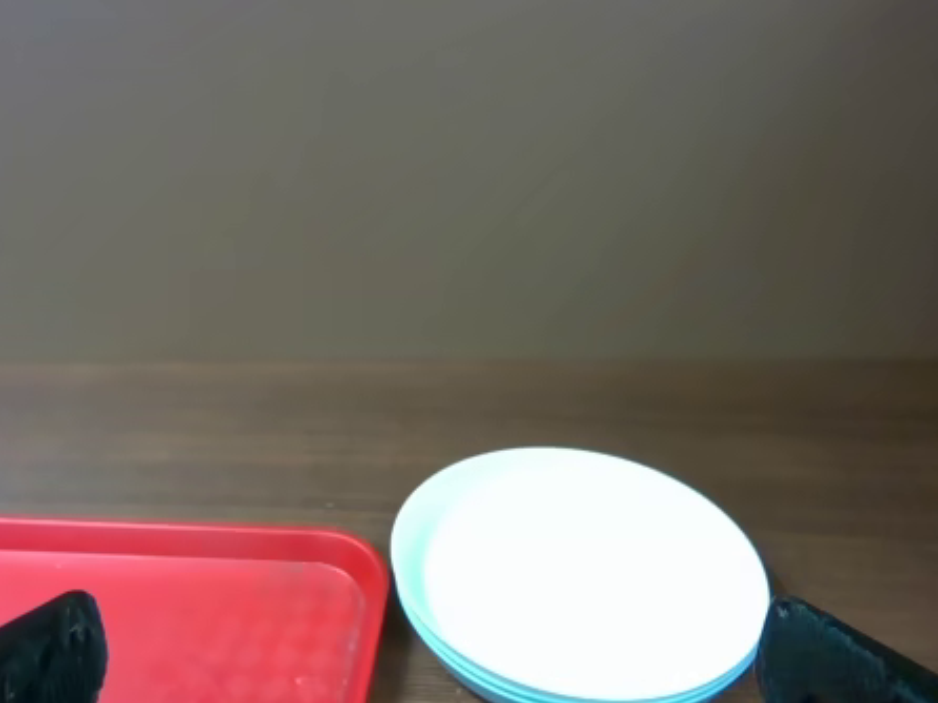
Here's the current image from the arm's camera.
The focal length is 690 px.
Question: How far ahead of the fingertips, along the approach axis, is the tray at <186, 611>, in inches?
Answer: roughly 7.7 in

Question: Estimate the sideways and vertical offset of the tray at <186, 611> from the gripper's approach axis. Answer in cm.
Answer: left 12.8 cm and down 18.5 cm

